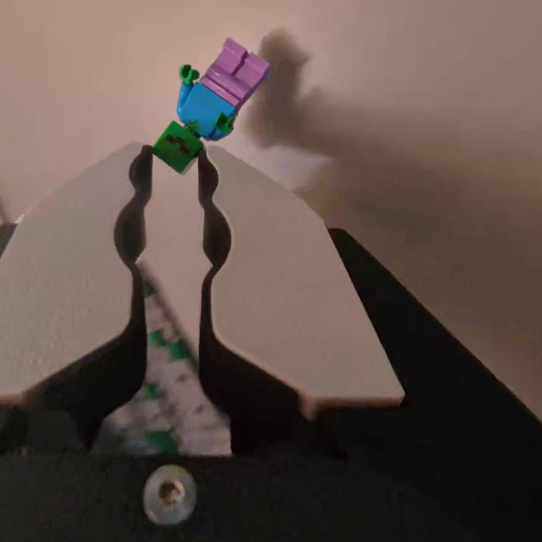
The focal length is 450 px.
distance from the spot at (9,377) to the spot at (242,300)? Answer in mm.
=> 38 millimetres
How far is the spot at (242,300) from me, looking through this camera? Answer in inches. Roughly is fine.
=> 3 inches
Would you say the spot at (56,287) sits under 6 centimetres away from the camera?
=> no
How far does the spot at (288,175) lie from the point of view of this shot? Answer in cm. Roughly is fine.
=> 16 centimetres
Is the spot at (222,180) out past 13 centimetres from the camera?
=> no
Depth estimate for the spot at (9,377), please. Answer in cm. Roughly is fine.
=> 6 centimetres
